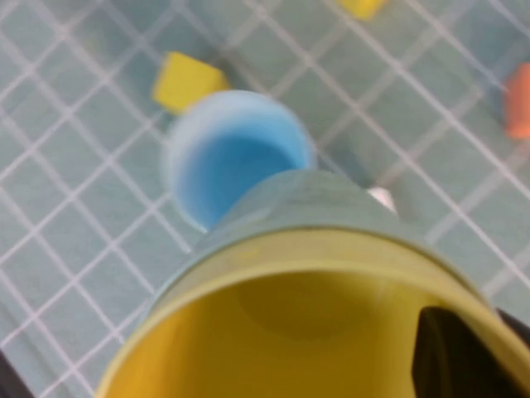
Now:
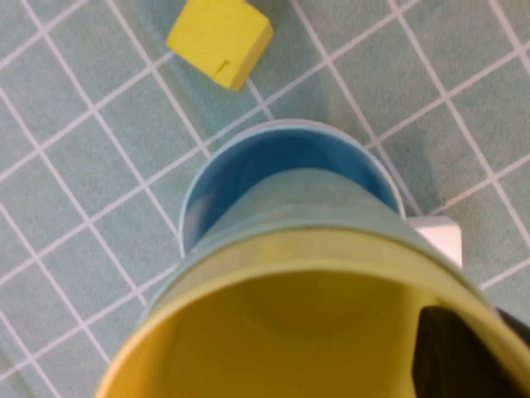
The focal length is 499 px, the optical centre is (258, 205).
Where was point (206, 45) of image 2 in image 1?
[182, 96]
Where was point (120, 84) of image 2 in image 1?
[125, 140]
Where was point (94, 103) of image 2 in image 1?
[107, 156]
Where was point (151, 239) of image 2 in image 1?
[158, 252]
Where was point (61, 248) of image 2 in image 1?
[88, 272]
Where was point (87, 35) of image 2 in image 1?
[99, 111]
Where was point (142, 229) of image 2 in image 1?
[150, 245]
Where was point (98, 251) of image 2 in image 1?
[118, 270]
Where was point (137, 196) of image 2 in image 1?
[144, 220]
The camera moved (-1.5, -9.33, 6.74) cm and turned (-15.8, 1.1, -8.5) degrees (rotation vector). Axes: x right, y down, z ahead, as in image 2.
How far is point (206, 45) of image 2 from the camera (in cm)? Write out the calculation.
In image 1: (182, 96)
Lens distortion: small
Without the rotation = (182, 96) rotated by (15.8, -1.1, 8.5) degrees = (193, -74)
Disparity in y = -74 - 45 = -119 px
Pixels from centre = -74 - 205 = -279 px
Depth = (focal length * move down - pixels from centre * move ahead) / disparity = (499 * (-9.33) - (-279) * 6.74) / (-119) = (-4655.67 - (-1880.46)) / (-119) = -2775.21 / (-119) = 23.3 cm
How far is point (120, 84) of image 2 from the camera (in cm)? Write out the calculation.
In image 1: (125, 140)
Lens distortion: small
Without the rotation = (125, 140) rotated by (15.8, -1.1, 8.5) degrees = (126, -32)
Disparity in y = -32 - 84 = -116 px
Pixels from centre = -32 - 205 = -237 px
Depth = (focal length * move down - pixels from centre * move ahead) / disparity = (499 * (-9.33) - (-237) * 6.74) / (-116) = (-4655.67 - (-1597.38)) / (-116) = -3058.29 / (-116) = 26.4 cm
